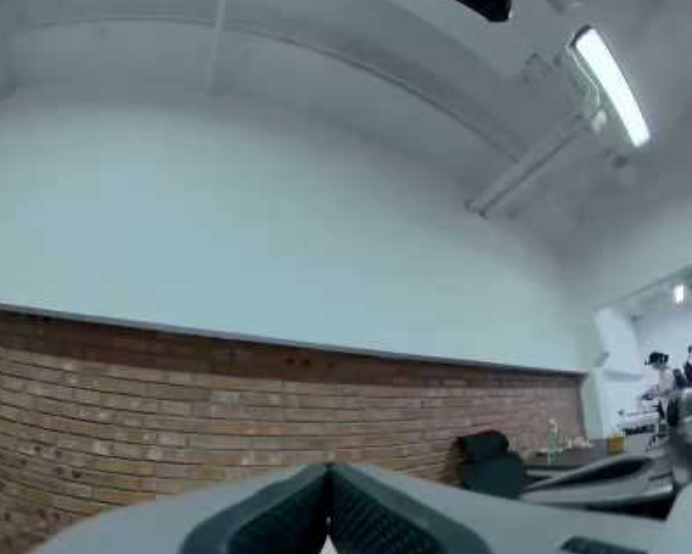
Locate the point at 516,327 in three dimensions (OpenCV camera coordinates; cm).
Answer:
(123.3, 31.6, 172.0)

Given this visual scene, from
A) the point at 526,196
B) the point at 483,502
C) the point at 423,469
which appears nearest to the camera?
the point at 483,502

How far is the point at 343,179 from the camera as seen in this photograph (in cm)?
156.8

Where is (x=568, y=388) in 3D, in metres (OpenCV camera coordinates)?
(2.268, 0.987, 2.069)

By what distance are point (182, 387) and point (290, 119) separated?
1.71 meters

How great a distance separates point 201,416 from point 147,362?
29.4 cm

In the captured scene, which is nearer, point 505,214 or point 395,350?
point 395,350

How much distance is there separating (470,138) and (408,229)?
1152 millimetres

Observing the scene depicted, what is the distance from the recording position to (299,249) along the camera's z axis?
3.856 ft

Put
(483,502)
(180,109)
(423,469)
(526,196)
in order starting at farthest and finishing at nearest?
(526,196)
(180,109)
(423,469)
(483,502)

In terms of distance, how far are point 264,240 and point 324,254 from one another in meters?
0.27

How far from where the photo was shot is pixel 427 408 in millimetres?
1219

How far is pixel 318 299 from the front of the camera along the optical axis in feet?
3.57

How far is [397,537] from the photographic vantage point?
52 millimetres

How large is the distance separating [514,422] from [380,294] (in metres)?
1.36

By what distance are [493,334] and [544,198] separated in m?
1.92

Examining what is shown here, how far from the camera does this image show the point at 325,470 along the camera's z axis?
0.282ft

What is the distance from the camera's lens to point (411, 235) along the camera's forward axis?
1602 millimetres

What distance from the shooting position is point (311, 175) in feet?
4.80

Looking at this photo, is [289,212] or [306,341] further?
[289,212]

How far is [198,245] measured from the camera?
971 millimetres

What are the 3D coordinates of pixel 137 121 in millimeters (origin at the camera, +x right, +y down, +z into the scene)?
(-1107, -928, 1167)

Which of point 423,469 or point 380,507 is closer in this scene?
point 380,507
